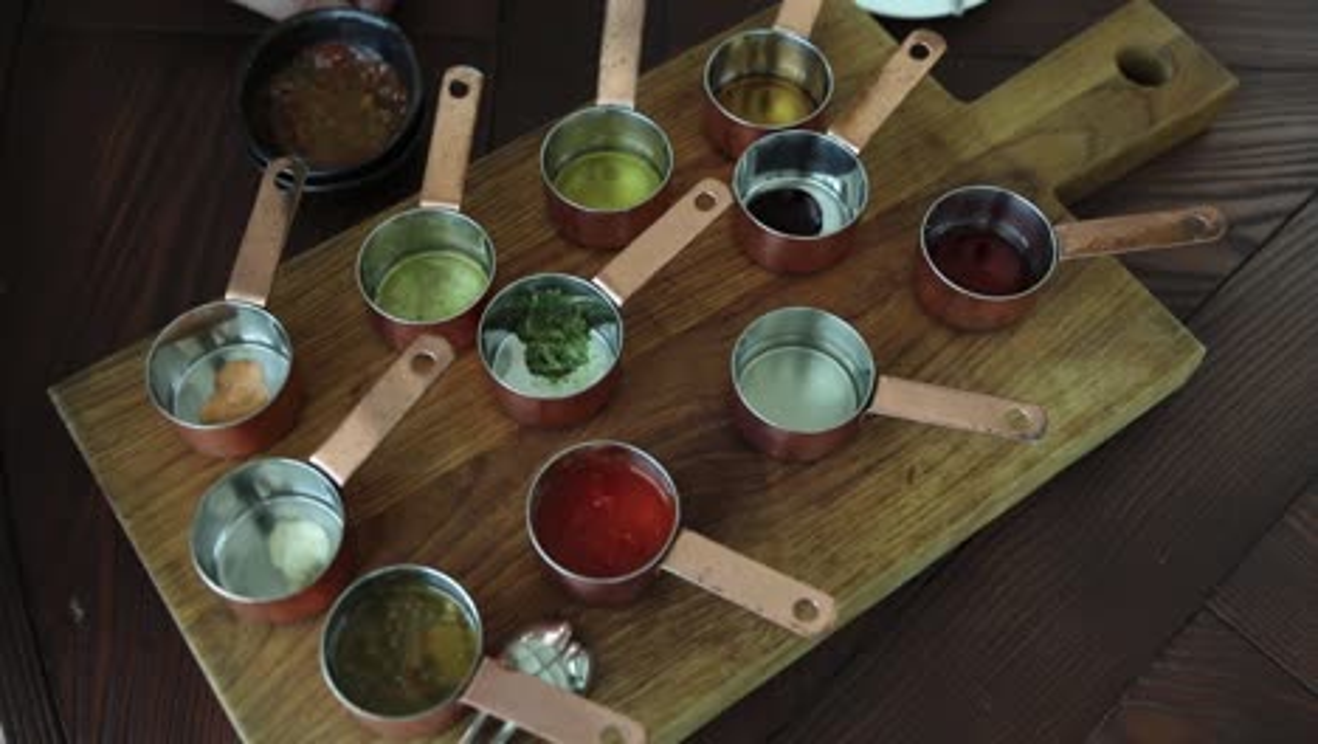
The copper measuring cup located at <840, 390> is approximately 4.7 cm in width.
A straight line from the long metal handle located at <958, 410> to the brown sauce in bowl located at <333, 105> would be 28.9 cm long.
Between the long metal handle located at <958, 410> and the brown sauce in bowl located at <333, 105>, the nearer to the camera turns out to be the long metal handle.
